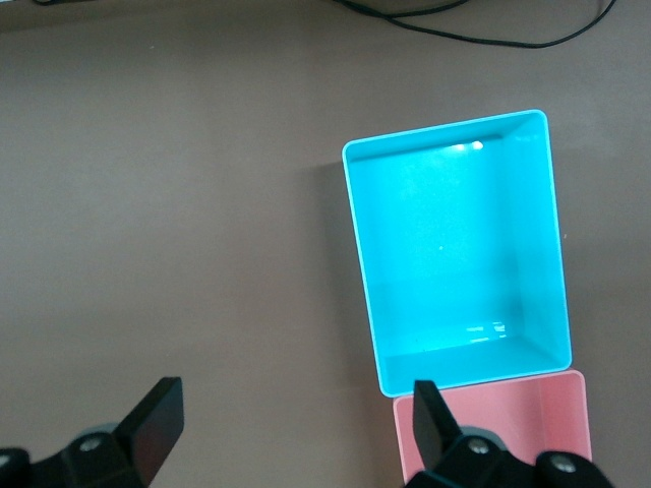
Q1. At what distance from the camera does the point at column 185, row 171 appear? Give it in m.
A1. about 0.556 metres

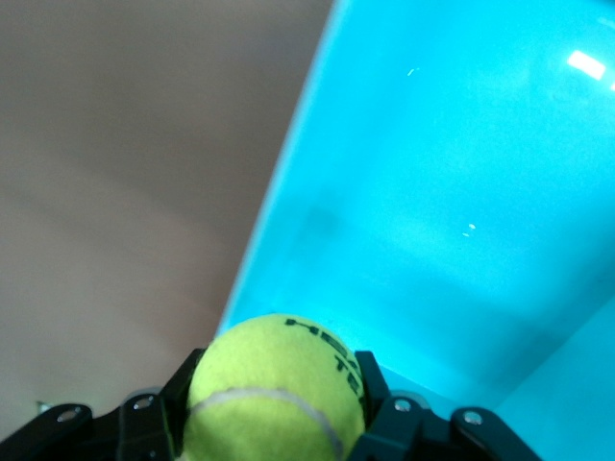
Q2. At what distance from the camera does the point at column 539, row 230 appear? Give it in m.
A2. about 0.253 metres

